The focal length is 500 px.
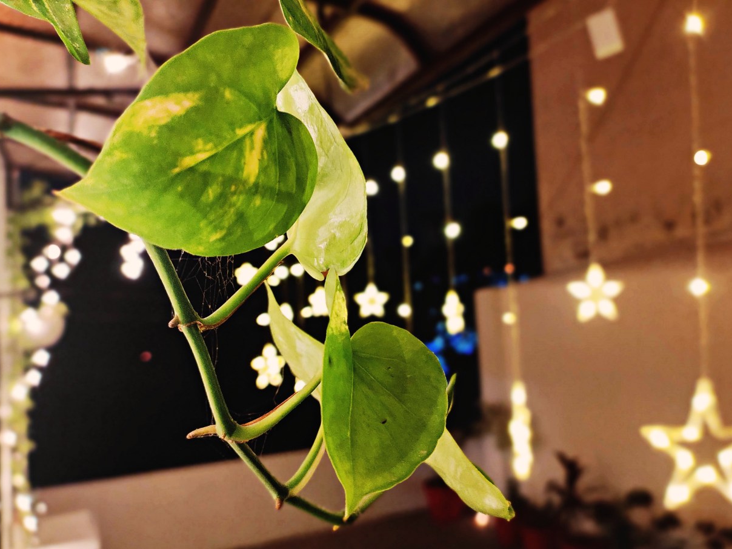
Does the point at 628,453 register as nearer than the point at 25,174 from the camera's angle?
No

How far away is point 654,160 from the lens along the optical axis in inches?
81.2

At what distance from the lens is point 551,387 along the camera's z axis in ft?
8.03

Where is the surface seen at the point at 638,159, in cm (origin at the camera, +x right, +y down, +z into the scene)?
(117, -49, 213)

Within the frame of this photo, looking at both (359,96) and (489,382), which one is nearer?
(359,96)

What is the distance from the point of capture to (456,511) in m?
1.91

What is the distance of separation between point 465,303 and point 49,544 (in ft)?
7.38

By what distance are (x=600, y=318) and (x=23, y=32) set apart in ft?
7.32

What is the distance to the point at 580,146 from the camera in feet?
7.68

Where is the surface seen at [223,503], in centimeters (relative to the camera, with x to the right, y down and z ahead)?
(-14, 22, 48)

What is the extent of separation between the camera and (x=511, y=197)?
8.48 feet

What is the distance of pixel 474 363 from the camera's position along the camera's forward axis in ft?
9.21

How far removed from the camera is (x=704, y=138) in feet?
6.18

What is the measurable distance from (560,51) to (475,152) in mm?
603

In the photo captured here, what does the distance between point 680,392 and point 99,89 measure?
83.8 inches

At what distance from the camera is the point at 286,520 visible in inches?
26.4

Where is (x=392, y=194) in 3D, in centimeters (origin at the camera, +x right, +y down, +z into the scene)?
(14, -41, 254)

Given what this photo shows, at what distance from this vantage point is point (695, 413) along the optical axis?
1.87 m

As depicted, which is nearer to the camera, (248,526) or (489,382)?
(248,526)

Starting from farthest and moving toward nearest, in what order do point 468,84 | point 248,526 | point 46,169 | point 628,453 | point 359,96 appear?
point 468,84 > point 628,453 > point 359,96 > point 46,169 > point 248,526

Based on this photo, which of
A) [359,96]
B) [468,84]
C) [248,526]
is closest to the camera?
[248,526]

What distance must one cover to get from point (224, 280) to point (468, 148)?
8.22ft

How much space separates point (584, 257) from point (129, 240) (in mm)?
2257
